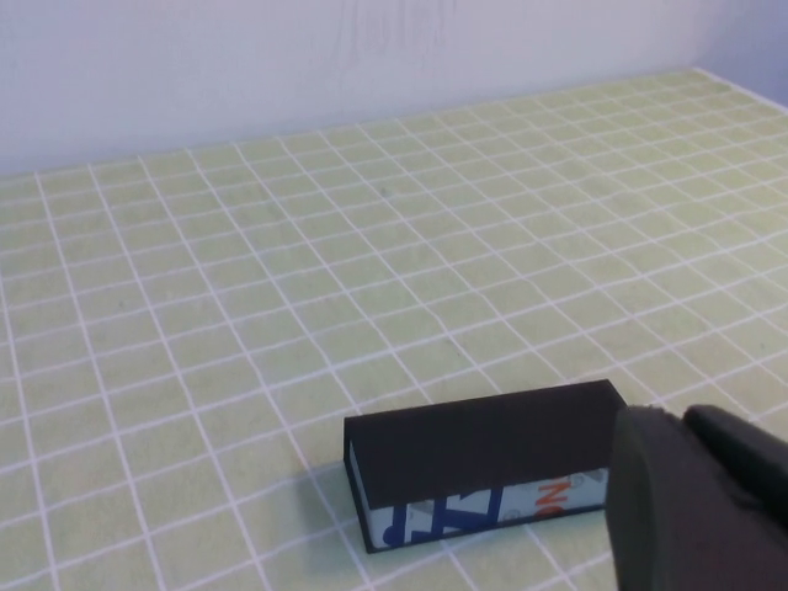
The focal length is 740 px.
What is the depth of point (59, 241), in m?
0.625
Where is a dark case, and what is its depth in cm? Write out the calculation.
Pixel: (452, 468)
Edge pixels: (479, 399), (499, 526)
Span in pixels = √((499 - 479)² + (526 - 399)²) = 129 px
Real span ≈ 7.3 cm
Depth = focal length × real span / span in pixels = 740 × 7.3 / 129 = 41.9 cm
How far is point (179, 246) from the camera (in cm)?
62.9
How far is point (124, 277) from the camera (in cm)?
59.1
